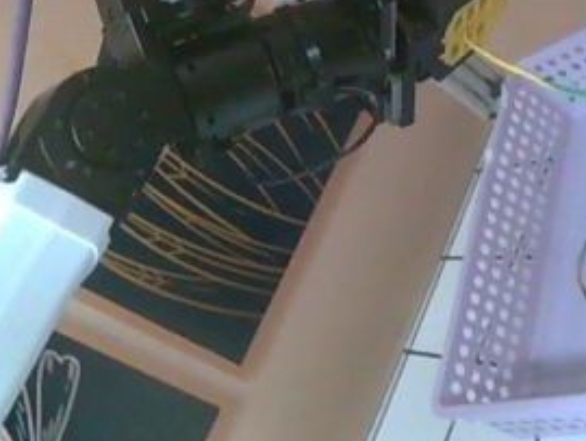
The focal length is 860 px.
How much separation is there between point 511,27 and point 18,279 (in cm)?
62.2

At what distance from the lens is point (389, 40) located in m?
0.444

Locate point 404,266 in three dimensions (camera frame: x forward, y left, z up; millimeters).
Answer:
(909, -120, -48)

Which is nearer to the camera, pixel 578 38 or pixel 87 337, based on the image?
pixel 578 38

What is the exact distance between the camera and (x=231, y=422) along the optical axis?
829mm

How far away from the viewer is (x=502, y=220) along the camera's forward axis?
69.8 cm

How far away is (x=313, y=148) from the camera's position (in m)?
0.882

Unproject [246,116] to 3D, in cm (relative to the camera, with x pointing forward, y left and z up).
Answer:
(44.2, 2.3, 5.3)

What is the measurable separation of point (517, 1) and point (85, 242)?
56.1 centimetres

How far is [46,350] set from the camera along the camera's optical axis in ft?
2.483

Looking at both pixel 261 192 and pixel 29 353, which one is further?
pixel 261 192

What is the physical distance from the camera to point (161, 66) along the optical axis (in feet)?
1.367

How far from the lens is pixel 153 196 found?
2.637ft

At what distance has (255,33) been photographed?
0.437 metres

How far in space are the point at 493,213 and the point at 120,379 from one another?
0.361 metres

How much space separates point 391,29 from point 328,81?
0.043 meters

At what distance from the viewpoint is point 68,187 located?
0.397 m

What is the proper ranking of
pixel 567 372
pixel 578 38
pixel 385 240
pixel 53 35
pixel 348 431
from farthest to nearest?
pixel 385 240, pixel 348 431, pixel 53 35, pixel 578 38, pixel 567 372

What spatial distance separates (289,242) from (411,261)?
0.439 feet

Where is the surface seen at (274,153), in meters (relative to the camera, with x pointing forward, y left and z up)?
(0.862, 0.017, 0.067)

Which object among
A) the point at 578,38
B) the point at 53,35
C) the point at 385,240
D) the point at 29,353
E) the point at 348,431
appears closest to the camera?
the point at 29,353

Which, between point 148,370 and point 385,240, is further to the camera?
point 385,240
